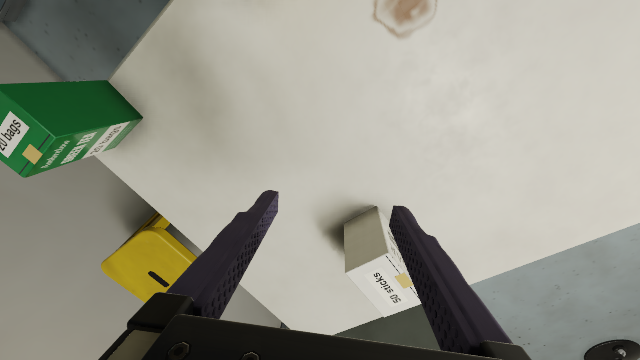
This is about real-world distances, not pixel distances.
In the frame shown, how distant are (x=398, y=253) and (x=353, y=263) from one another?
0.239 ft

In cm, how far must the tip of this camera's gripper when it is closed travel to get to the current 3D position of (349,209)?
25.9

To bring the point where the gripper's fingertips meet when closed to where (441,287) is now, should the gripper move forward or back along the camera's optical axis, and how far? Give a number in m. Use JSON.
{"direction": "back", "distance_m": 0.077}

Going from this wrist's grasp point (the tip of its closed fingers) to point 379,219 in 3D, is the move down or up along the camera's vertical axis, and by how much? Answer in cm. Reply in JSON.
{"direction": "down", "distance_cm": 4.3}

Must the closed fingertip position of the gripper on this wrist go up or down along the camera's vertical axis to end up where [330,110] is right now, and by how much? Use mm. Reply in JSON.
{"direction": "up", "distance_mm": 126}

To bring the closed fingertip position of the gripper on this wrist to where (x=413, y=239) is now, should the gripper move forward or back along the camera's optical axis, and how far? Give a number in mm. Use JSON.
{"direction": "back", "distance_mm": 46}

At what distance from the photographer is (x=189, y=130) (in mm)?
381

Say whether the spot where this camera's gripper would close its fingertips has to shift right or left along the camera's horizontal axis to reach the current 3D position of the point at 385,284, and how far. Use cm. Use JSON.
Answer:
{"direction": "right", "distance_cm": 8.3}

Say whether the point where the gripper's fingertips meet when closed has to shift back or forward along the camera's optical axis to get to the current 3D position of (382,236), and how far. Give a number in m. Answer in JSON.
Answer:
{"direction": "forward", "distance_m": 0.170}

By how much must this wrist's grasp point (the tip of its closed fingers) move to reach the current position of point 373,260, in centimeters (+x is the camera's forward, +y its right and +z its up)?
(14.5, 6.2, -8.8)

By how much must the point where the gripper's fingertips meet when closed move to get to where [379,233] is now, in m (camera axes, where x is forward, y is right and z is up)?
(0.179, 0.079, -0.059)

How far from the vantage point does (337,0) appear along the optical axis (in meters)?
0.292

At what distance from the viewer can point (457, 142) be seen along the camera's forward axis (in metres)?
0.354

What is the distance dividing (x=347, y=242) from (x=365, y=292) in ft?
0.253

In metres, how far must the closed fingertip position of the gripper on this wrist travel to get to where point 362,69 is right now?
0.239

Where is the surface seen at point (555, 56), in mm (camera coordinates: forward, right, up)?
(298, 303, 159)

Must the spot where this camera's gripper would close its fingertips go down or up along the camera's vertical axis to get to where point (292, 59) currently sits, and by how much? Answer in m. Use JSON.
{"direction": "up", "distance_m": 0.190}

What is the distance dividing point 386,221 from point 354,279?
0.404 ft

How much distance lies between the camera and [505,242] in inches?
16.65

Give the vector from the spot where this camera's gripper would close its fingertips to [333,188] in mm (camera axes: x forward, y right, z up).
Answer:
(238, 13, 6)
